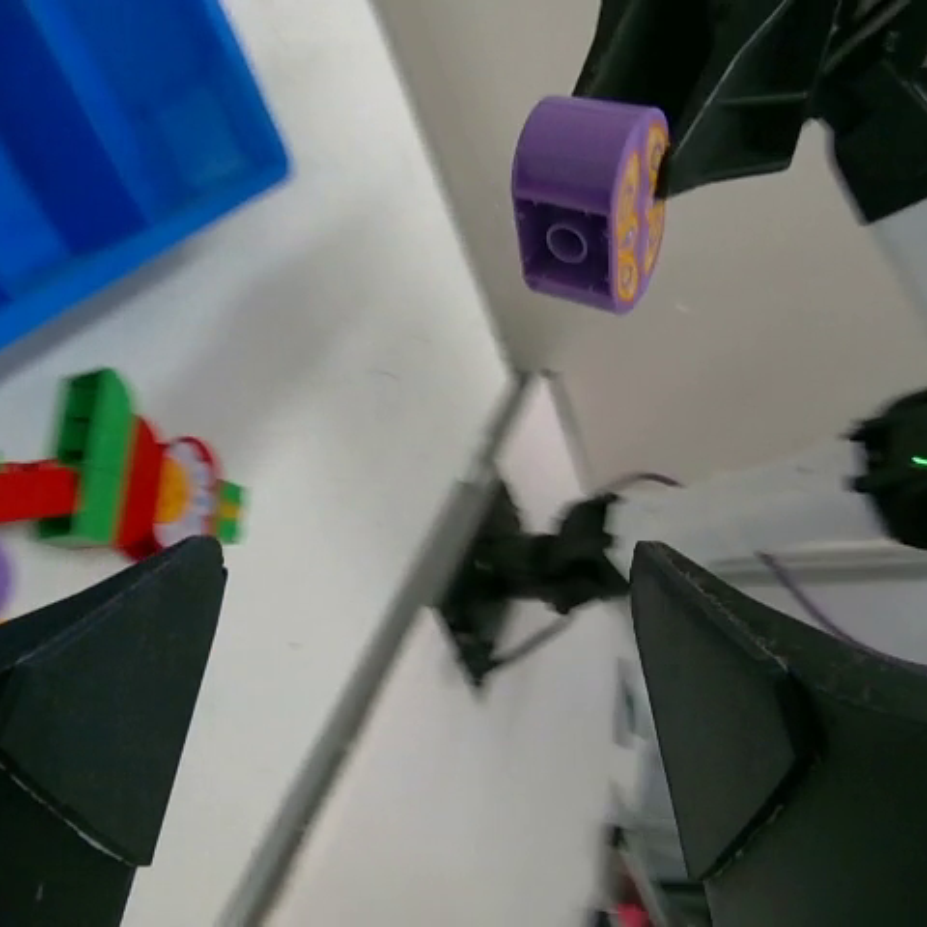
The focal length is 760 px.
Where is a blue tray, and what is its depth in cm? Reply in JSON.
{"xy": [41, 143], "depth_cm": 33.1}
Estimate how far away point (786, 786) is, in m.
0.08
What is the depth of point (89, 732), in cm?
9.8
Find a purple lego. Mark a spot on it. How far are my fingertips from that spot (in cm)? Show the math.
Where the fingertips would meet: pixel (421, 556), depth ≈ 14.9 cm
Purple lego: pixel (589, 221), depth ≈ 21.7 cm
Ahead = object depth - fingertip depth = 21.7 - 14.9 = 6.8 cm
Right of the fingertips ≈ 4.6 cm
Down from the fingertips ≈ -8.8 cm
Straight-line distance = sqrt(ahead^2 + right^2 + down^2) = sqrt(6.8^2 + 4.6^2 + (-8.8)^2) = 12.0 cm
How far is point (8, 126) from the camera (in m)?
0.33
